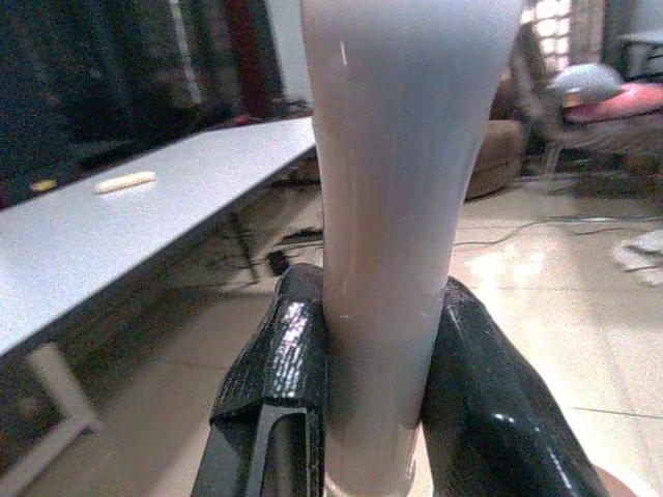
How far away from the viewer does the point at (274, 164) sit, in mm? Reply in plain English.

From where the picture was taken, the point at (274, 164) is about 849 mm away.

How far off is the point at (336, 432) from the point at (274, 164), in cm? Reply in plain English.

Straight-line distance, the point at (274, 164) to the point at (336, 432): 80.4 cm.

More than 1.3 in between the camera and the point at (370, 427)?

yes

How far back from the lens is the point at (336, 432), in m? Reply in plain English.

The point at (336, 432) is at a depth of 0.083 m.

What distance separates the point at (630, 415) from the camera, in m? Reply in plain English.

The z-distance from the camera to the point at (630, 415) is 0.923 m.

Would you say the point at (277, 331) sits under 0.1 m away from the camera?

yes

